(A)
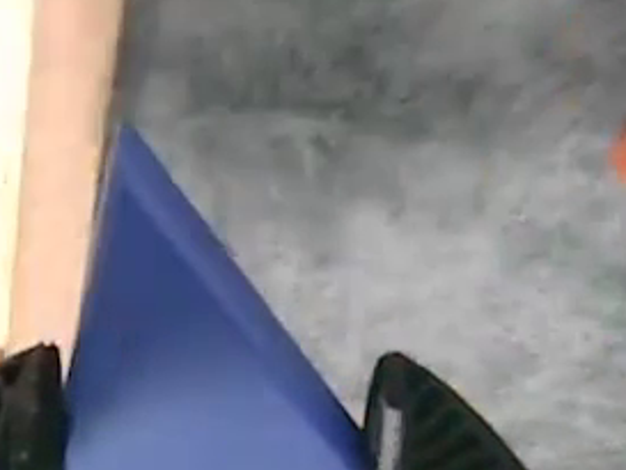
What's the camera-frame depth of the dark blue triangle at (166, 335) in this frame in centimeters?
10.8 centimetres.
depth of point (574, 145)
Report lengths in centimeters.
14.7 centimetres.
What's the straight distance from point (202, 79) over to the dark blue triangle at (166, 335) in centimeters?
3.9 centimetres.
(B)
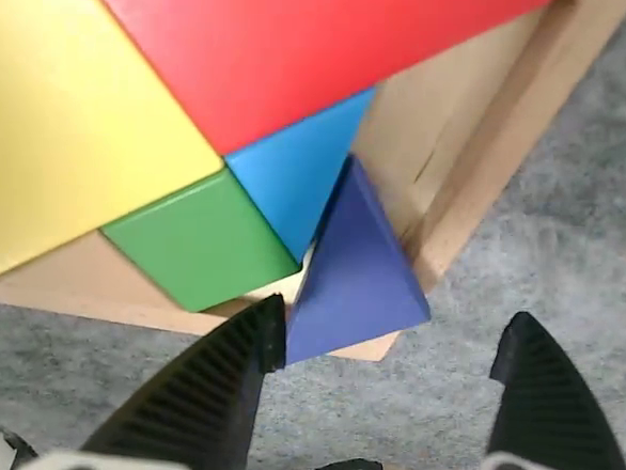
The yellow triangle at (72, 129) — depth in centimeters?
9.6 centimetres.
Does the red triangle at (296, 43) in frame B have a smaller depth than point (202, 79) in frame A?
Yes.
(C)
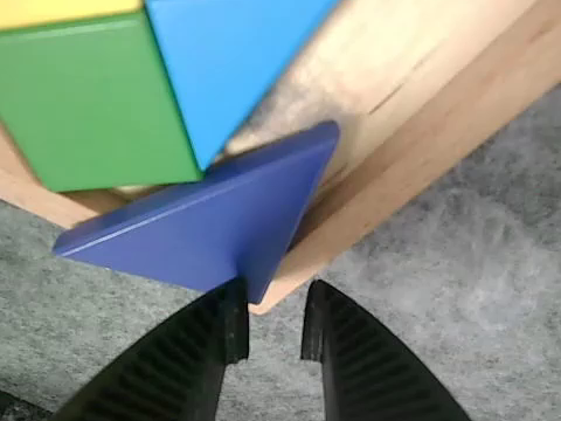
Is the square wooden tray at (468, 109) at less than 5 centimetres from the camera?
No.
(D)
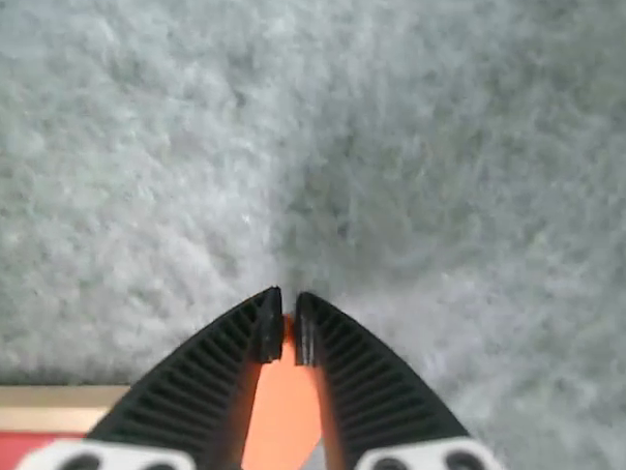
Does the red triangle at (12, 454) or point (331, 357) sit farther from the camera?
The red triangle at (12, 454).
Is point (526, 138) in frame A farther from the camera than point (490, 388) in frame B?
No.
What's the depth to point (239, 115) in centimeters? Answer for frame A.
13.6 centimetres.
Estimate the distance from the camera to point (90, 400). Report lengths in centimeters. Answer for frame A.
11.4 centimetres.
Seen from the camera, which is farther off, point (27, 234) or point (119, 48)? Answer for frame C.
Point (27, 234).
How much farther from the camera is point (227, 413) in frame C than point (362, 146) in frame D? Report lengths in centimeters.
9.5 centimetres.
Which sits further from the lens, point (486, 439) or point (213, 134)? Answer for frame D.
Point (486, 439).
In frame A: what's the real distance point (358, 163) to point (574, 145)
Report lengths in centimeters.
2.9 centimetres.
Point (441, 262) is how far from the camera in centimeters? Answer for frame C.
13.4 centimetres.
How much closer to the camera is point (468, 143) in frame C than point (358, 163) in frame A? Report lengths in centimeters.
4.7 centimetres.
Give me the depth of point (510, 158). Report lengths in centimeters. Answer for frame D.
11.1 centimetres.
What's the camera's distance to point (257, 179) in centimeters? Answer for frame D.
11.5 centimetres.
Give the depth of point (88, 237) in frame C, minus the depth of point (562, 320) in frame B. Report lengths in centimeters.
-4.3 centimetres.
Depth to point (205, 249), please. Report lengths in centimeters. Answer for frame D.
12.4 centimetres.
